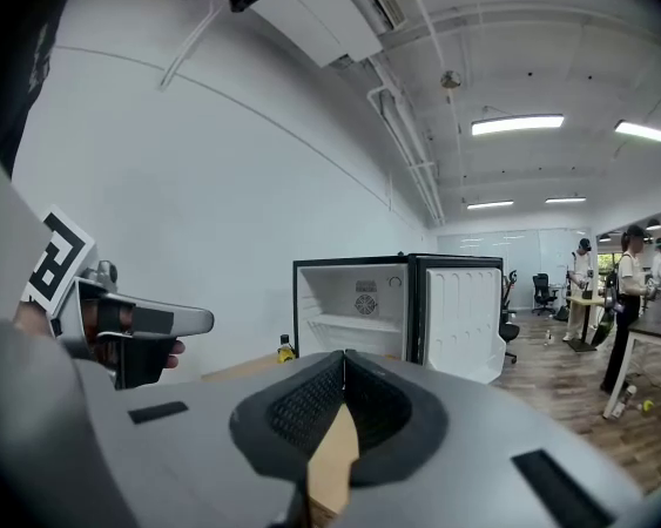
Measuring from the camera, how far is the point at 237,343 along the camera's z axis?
758mm

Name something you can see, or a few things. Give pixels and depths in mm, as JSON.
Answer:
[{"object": "fridge", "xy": [359, 308], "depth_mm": 700}]

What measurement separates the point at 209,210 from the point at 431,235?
494.3cm

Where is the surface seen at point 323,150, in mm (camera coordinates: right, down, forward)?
(-69, -889, 1255)

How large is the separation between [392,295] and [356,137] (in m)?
1.792

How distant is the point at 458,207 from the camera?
12.921ft

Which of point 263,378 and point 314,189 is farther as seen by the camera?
point 314,189

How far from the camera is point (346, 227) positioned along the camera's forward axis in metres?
1.486

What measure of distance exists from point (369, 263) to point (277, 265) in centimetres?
61.7

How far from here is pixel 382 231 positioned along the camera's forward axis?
6.801ft

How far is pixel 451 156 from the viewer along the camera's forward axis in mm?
2790

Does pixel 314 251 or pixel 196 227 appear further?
pixel 314 251

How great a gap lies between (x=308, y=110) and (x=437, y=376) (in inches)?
63.88

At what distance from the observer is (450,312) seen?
1.334 ft

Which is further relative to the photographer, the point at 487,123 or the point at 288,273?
the point at 487,123

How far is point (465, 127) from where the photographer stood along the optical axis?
1940mm

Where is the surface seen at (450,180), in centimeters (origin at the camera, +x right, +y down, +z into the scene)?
(291.3, -208.1, 354.1)

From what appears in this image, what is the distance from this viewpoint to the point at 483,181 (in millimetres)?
3074
